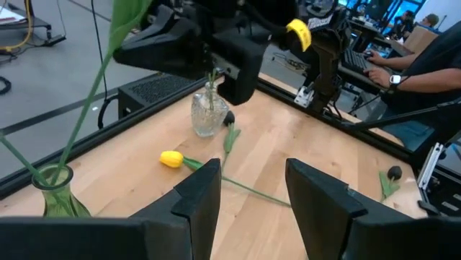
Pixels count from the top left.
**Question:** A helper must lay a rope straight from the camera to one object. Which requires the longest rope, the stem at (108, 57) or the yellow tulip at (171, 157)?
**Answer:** The yellow tulip.

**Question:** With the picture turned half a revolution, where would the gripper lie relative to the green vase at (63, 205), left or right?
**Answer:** Left.

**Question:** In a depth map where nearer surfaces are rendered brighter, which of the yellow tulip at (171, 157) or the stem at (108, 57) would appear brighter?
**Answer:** The stem.

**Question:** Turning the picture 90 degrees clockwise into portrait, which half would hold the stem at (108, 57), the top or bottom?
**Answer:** Top.

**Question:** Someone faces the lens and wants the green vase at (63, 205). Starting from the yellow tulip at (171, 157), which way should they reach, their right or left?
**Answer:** Right.

